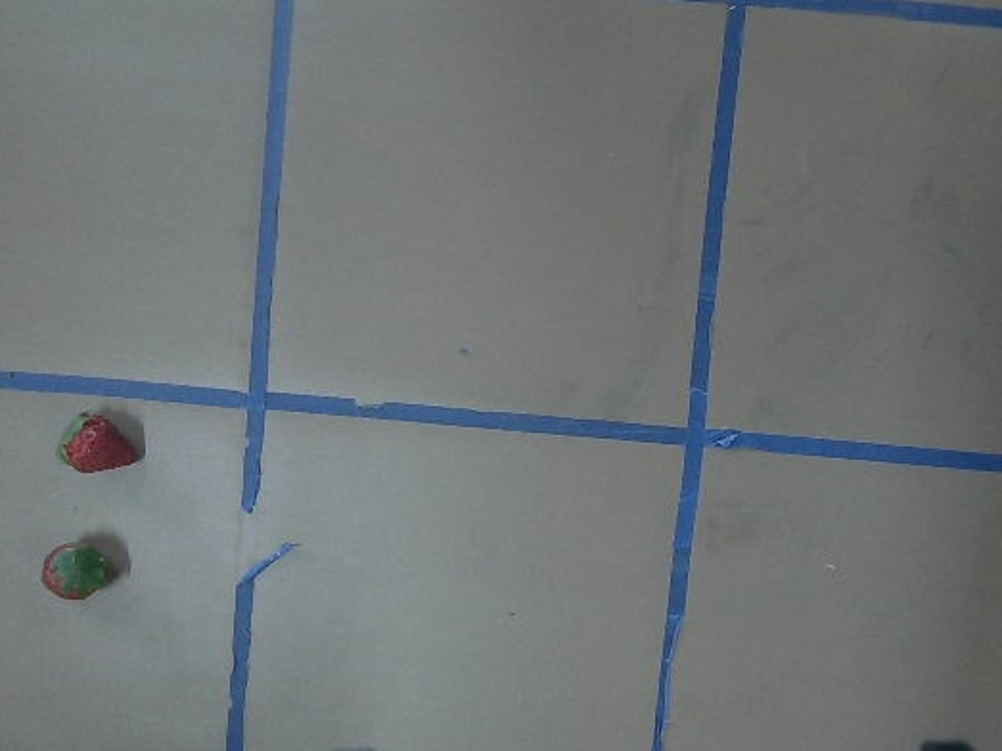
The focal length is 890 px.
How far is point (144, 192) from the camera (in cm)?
48.2
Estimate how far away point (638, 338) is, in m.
0.488
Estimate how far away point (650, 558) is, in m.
0.498
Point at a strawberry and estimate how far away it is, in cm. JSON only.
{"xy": [94, 445], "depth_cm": 46.7}
